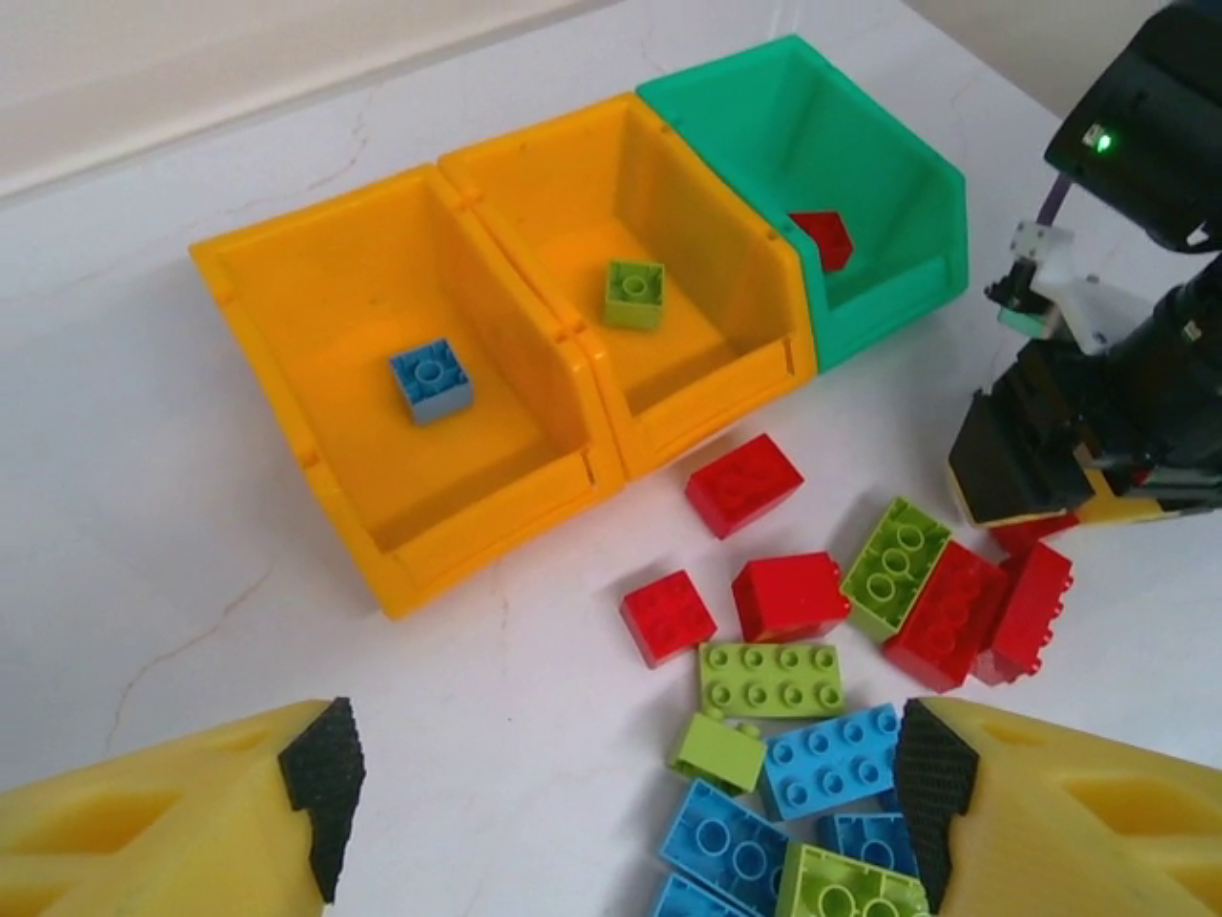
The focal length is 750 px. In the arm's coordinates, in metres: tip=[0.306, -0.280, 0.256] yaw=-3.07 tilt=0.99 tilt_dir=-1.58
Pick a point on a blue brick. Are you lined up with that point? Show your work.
Blue brick: at (430, 377)
Spot straight below the gripper: (552, 852)
Gap right in the image ≈ -0.069 m
Gap up in the image ≈ 0.208 m
Image right, in the arm's axes = (cos(yaw), sin(yaw)) = (cos(-3.07), sin(-3.07)) = (-0.997, -0.072)
Image up, in the arm's axes = (-sin(yaw), cos(yaw)) = (0.072, -0.997)
Move = gap right × image right + gap up × image up = -0.069 × (-0.997, -0.072) + 0.208 × (0.072, -0.997) = (0.084, -0.202) m
New position = tip + move = (0.306, -0.280) + (0.084, -0.202) = (0.390, -0.482) m
Length of the move = √(0.084² + (-0.202)²) = 0.219 m
Lined up (within 0.02 m)? 0.219 ≥ 0.02, so no
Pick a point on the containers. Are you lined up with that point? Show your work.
Containers: at (573, 363)
Spot straight below the gripper: (552, 852)
Gap right in the image ≈ -0.001 m
Gap up in the image ≈ 0.178 m
Image right, in the arm's axes = (cos(yaw), sin(yaw)) = (cos(-3.07), sin(-3.07)) = (-0.997, -0.072)
Image up, in the arm's axes = (-sin(yaw), cos(yaw)) = (0.072, -0.997)
Move = gap right × image right + gap up × image up = -0.001 × (-0.997, -0.072) + 0.178 × (0.072, -0.997) = (0.014, -0.177) m
New position = tip + move = (0.306, -0.280) + (0.014, -0.177) = (0.320, -0.457) m
Length of the move = √(0.014² + (-0.177)²) = 0.178 m
Lined up (within 0.02 m)? 0.178 ≥ 0.02, so no
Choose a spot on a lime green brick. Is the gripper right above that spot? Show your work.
Lime green brick: at (634, 291)
Spot straight below the gripper: (552, 852)
Gap right in the image ≈ 0.035 m
Gap up in the image ≈ 0.276 m
Image right, in the arm's axes = (cos(yaw), sin(yaw)) = (cos(-3.07), sin(-3.07)) = (-0.997, -0.072)
Image up, in the arm's axes = (-sin(yaw), cos(yaw)) = (0.072, -0.997)
Move = gap right × image right + gap up × image up = 0.035 × (-0.997, -0.072) + 0.276 × (0.072, -0.997) = (-0.015, -0.278) m
New position = tip + move = (0.306, -0.280) + (-0.015, -0.278) = (0.291, -0.558) m
Length of the move = √((-0.015)² + (-0.278)²) = 0.278 m
Lined up (within 0.02 m)? 0.278 ≥ 0.02, so no
